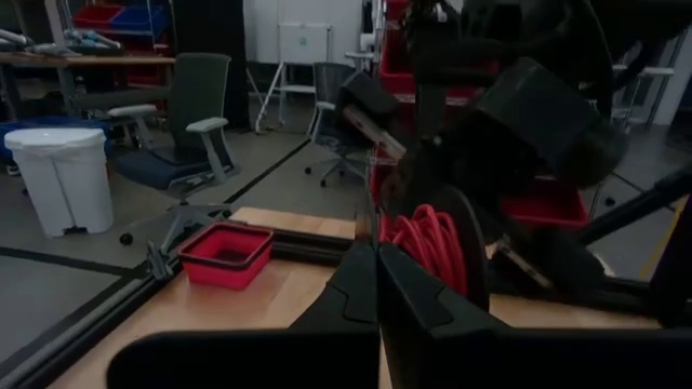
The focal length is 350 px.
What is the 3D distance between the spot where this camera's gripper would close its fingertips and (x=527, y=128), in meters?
0.10

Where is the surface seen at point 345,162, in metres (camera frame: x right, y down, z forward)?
(-0.025, -0.315, 3.180)

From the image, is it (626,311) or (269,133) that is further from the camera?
(269,133)

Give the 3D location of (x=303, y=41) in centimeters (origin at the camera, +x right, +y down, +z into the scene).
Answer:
(-56.5, -196.0, 438.2)

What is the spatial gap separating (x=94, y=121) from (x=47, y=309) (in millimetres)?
1588

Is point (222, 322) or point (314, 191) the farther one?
point (314, 191)

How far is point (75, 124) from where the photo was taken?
7.991 feet

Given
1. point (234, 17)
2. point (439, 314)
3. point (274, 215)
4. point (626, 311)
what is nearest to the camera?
point (439, 314)

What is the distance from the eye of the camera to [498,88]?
0.570 ft

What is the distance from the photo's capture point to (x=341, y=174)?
130.23 inches

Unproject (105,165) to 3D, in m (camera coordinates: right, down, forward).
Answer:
(-1.489, -0.194, 2.126)

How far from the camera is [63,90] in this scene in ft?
8.65

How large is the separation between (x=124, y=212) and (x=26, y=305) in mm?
961

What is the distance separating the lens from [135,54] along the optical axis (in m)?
3.44

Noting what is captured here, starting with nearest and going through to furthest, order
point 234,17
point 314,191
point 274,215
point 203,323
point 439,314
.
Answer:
point 439,314
point 203,323
point 274,215
point 314,191
point 234,17

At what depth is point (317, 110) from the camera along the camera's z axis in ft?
9.71

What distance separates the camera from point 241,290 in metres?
0.52

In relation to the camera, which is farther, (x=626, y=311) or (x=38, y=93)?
(x=38, y=93)

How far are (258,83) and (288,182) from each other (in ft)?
7.76

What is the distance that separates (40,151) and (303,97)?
3.50m

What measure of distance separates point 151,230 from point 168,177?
628 mm

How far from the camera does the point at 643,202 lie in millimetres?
449

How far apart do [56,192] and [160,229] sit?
0.59m

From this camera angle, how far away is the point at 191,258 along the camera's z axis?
506 mm

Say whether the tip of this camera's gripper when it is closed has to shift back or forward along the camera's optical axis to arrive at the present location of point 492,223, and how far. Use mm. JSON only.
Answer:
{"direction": "forward", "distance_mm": 86}

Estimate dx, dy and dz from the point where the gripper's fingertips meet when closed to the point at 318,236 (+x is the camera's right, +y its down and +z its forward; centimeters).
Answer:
(-6.5, 5.2, 53.1)

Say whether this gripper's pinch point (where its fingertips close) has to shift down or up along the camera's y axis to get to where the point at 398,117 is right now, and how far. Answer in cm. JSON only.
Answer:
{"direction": "up", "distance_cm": 6.9}
